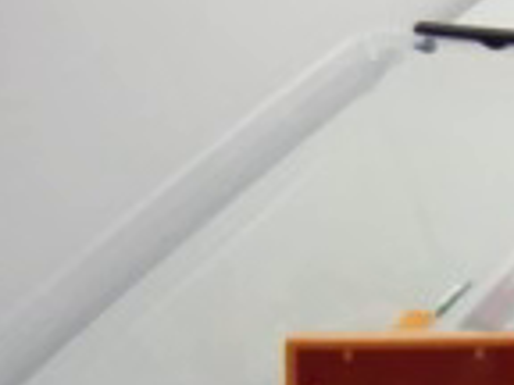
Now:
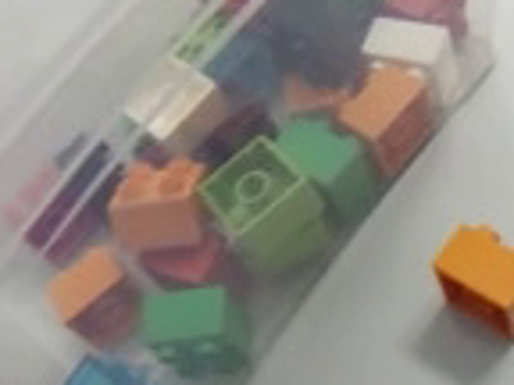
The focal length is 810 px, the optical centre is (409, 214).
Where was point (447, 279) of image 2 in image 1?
out of view
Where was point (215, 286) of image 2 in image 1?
out of view
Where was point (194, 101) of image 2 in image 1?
out of view
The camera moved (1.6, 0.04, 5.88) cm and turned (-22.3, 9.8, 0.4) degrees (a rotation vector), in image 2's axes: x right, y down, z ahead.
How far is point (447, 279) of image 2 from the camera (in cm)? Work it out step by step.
Same point in image 1: out of view, so can't triangulate
Depth ~ 28.0 cm
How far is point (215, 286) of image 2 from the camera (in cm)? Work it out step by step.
Same point in image 1: out of view, so can't triangulate
Depth ~ 24.9 cm
